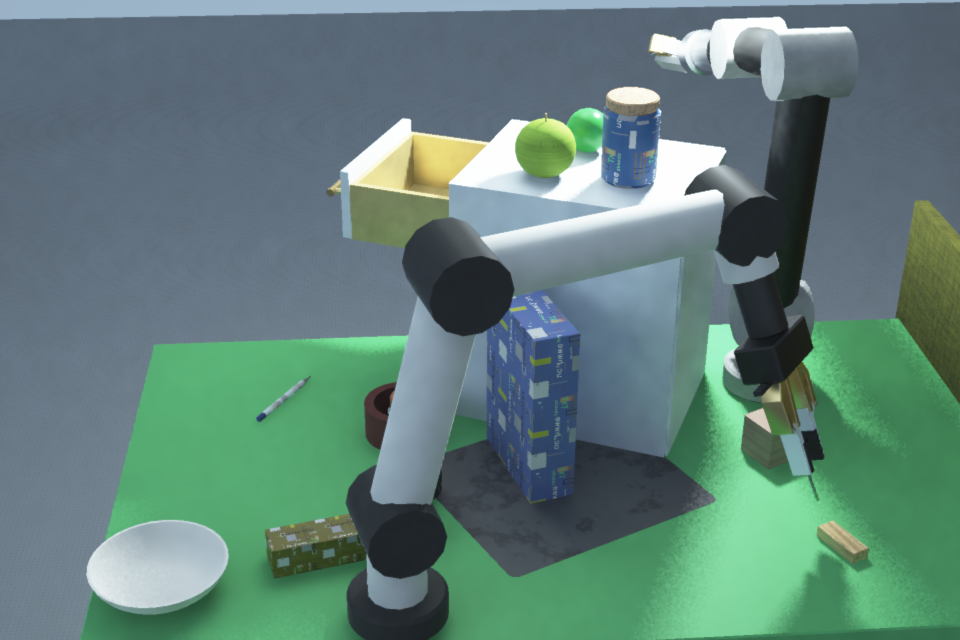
How much distance separates the camera from the box near [534, 395], in meters? Answer in JSON.
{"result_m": 1.63}

How far from the camera would you say the ball near [587, 129] is, in meters? Answer in JSON.
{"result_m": 1.78}

Find the depth of the jar near [630, 137]. (Unit: meters) Answer in JSON.
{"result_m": 1.67}

Please identify which of the bowl near [157, 566] and the spot at [60, 375] is nearest the camera. Answer in JSON.
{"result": "bowl near [157, 566]"}

